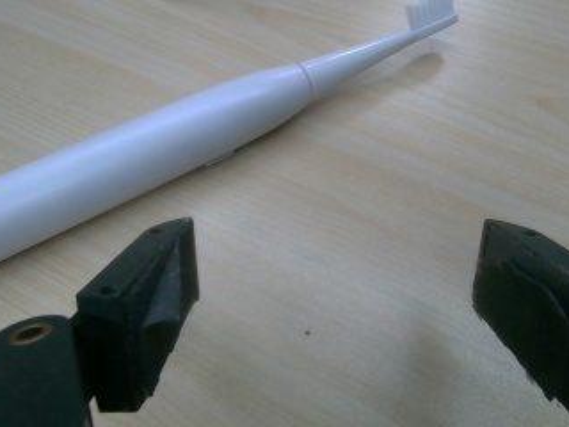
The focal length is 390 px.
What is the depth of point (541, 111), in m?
0.17
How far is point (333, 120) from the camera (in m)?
0.17
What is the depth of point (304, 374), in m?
0.12
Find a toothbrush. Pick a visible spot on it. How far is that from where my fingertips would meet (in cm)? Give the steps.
Where the fingertips would meet: pixel (330, 235), depth ≈ 11.2 cm
Toothbrush: pixel (6, 214), depth ≈ 12.5 cm
Ahead = object depth - fingertip depth = 12.5 - 11.2 = 1.3 cm
Right of the fingertips ≈ -10.5 cm
Down from the fingertips ≈ -0.6 cm
Distance = sqrt(ahead^2 + right^2 + down^2) = sqrt(1.3^2 + (-10.5)^2 + (-0.6)^2) = 10.6 cm
